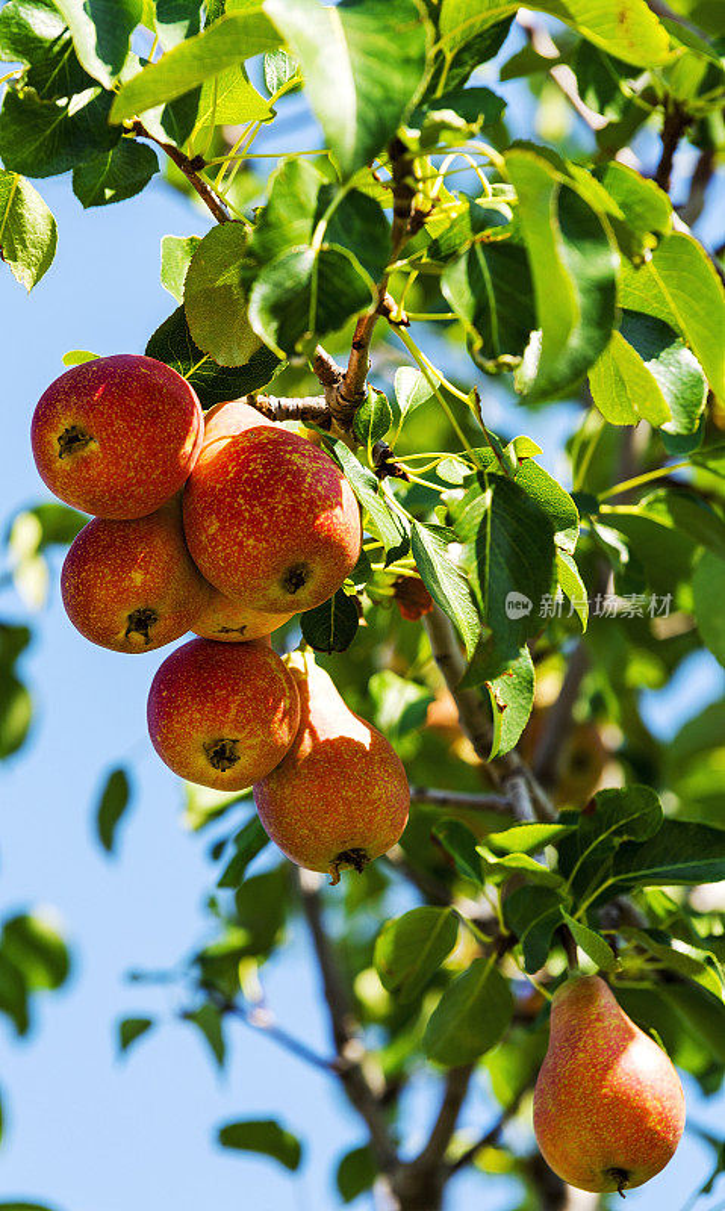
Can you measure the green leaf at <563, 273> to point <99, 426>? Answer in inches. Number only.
8.0

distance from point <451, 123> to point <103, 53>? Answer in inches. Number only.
5.3

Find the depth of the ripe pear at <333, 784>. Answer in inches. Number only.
29.9

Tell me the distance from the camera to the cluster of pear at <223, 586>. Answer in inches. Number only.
27.3

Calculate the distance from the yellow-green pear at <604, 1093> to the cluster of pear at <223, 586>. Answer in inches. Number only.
10.8

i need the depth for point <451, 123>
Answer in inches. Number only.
24.3

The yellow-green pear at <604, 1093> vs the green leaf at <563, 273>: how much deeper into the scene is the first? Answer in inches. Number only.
7.3

